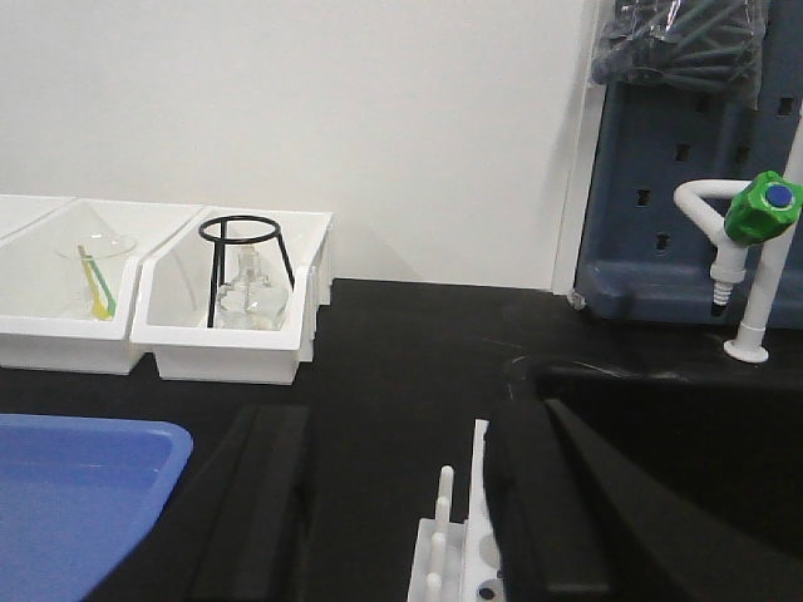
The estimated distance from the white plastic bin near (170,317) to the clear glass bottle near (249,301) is 77 mm.
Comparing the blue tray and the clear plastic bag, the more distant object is the clear plastic bag.
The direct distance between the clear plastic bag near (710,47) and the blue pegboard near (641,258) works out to 255 mm.
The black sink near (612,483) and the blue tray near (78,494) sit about 476 mm from each other.
